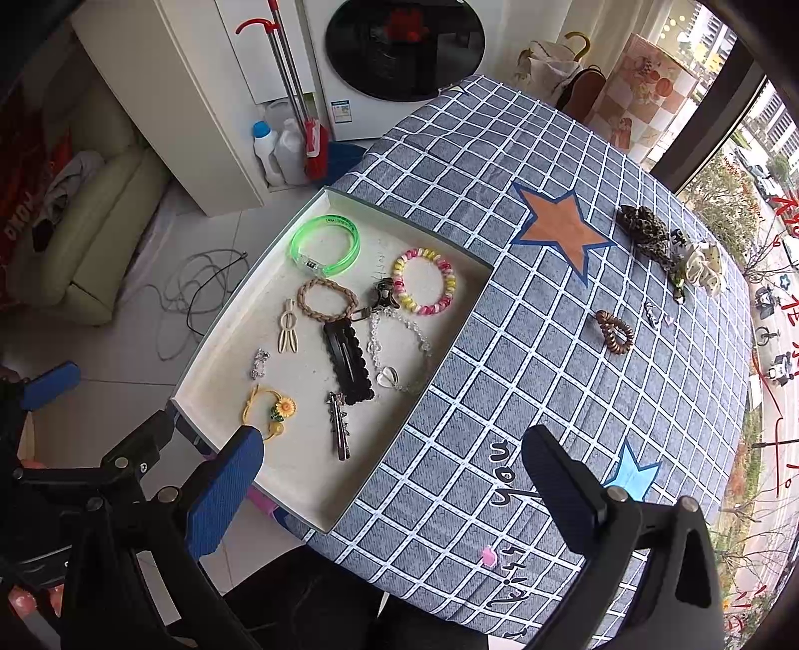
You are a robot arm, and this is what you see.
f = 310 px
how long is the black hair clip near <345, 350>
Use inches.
roughly 3.1 in
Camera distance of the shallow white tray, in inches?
roughly 10.4 in
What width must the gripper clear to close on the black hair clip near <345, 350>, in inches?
roughly 1.2 in
